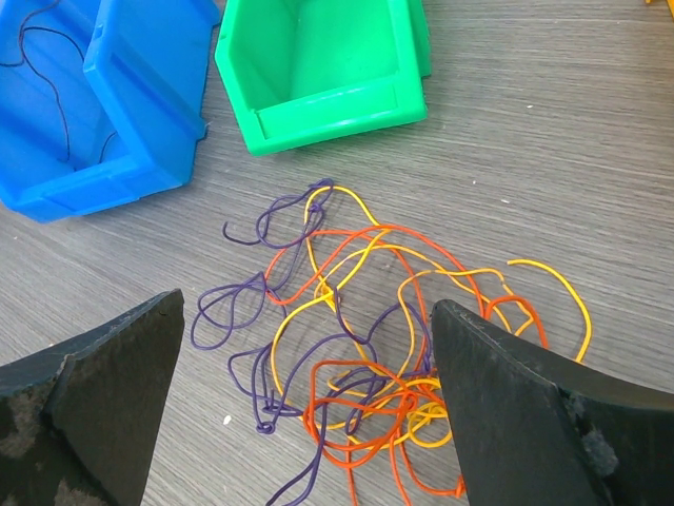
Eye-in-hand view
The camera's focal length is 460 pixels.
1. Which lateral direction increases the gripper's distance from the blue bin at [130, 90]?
right
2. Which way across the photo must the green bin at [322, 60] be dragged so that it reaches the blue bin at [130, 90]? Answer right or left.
left
